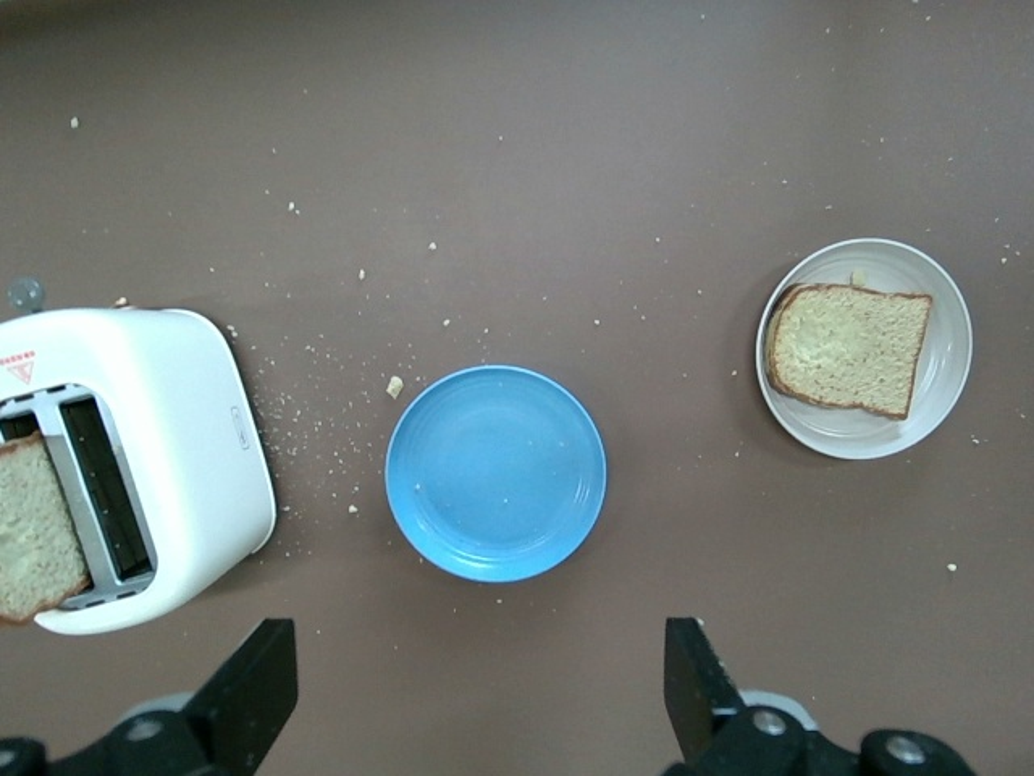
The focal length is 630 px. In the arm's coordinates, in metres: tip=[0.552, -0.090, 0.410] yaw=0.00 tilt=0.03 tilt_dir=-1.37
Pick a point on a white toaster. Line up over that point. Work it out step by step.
White toaster: at (134, 396)
Spot straight below the gripper: (508, 409)
Gap right in the image ≈ -0.246 m
Gap up in the image ≈ 0.034 m
Image right, in the arm's axes = (cos(yaw), sin(yaw)) = (cos(0.00), sin(0.00)) = (1.000, 0.000)
Image up, in the arm's axes = (-sin(yaw), cos(yaw)) = (0.000, 1.000)
Move = gap right × image right + gap up × image up = -0.246 × (1.000, 0.000) + 0.034 × (0.000, 1.000) = (-0.246, 0.034) m
Goal = tip + move = (0.552, -0.090) + (-0.246, 0.034) = (0.306, -0.056) m
Length of the move = √((-0.246)² + 0.034²) = 0.248 m
Lined up already (within 0.02 m)? 0.248 ≥ 0.02, so no
